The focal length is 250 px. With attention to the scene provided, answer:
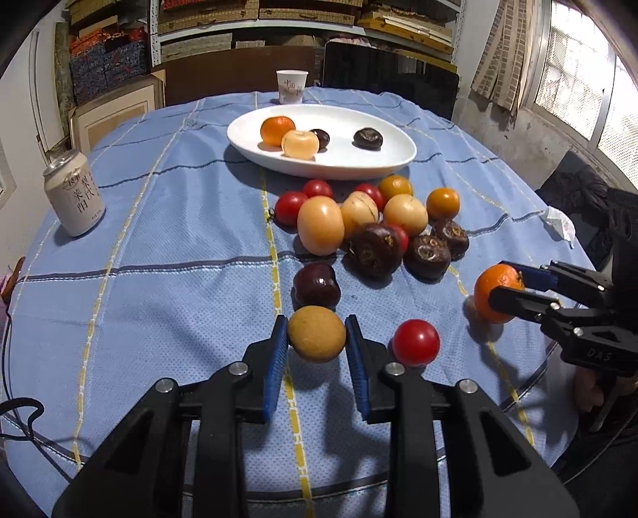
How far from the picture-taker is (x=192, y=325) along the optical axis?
145mm

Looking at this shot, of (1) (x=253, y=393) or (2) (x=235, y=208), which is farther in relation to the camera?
(2) (x=235, y=208)

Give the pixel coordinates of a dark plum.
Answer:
(317, 285)

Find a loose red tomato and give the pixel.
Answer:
[416, 342]

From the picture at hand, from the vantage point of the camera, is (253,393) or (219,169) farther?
(219,169)

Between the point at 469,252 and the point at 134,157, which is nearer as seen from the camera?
the point at 469,252

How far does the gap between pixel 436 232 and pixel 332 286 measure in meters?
0.123

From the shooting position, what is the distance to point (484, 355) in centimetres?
14.4

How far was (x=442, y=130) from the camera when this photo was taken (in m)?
0.475

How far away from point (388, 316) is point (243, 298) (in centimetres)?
10.3

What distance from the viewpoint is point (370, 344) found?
0.095 m

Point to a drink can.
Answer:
(74, 193)

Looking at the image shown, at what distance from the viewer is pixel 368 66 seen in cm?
200.7

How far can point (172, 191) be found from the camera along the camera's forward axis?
0.783 ft

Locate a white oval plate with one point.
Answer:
(395,159)

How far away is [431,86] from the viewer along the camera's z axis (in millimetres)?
1178

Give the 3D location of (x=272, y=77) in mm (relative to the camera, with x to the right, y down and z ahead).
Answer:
(-232, -1004, 1037)

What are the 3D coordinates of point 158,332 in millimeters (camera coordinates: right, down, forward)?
(-108, 47, 138)

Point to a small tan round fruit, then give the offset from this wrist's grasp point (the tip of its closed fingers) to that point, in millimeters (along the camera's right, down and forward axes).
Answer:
(316,334), offset (1, -3, -25)

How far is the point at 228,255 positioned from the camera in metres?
0.188

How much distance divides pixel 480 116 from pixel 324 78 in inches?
43.32

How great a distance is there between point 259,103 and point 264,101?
0.051ft

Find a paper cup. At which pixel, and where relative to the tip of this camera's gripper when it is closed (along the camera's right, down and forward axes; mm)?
(292, 87), offset (-51, -429, 316)
